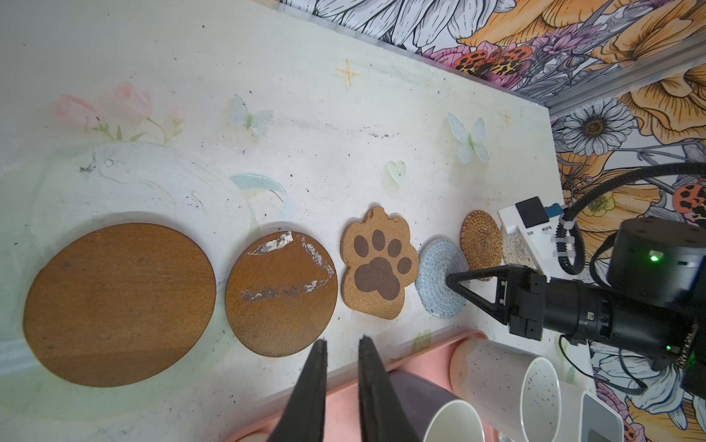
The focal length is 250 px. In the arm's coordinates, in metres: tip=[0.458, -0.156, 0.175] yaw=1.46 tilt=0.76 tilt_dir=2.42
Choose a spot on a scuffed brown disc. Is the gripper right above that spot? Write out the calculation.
Scuffed brown disc: pixel (281, 294)
Where the gripper would land: (265, 293)
Gap right in the image ≈ 0.015 m
Gap up in the image ≈ -0.003 m
Image right, in the arm's axes = (cos(yaw), sin(yaw)) = (cos(1.46), sin(1.46)) = (0.111, 0.994)
Image up, in the arm's axes = (-sin(yaw), cos(yaw)) = (-0.994, 0.111)
Move = gap right × image right + gap up × image up = 0.015 × (0.111, 0.994) + (-0.003) × (-0.994, 0.111) = (0.005, 0.015) m
Goal = tip + move = (0.458, -0.156) + (0.005, 0.015) = (0.463, -0.141) m
Distance to move = √(0.005² + 0.015²) = 0.016 m
Lined up (within 0.02 m)? 0.016 < 0.02, so yes
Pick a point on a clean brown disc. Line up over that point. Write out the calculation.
Clean brown disc: pixel (118, 302)
Where the gripper would land: (265, 293)
Gap right in the image ≈ -0.106 m
Gap up in the image ≈ 0.001 m
Image right, in the arm's axes = (cos(yaw), sin(yaw)) = (cos(1.46), sin(1.46)) = (0.111, 0.994)
Image up, in the arm's axes = (-sin(yaw), cos(yaw)) = (-0.994, 0.111)
Move = gap right × image right + gap up × image up = -0.106 × (0.111, 0.994) + 0.001 × (-0.994, 0.111) = (-0.013, -0.105) m
Goal = tip + move = (0.458, -0.156) + (-0.013, -0.105) = (0.445, -0.261) m
Distance to move = √((-0.013)² + (-0.105)²) = 0.106 m
Lined up before the move (within 0.02 m)? 0.106 ≥ 0.02, so no
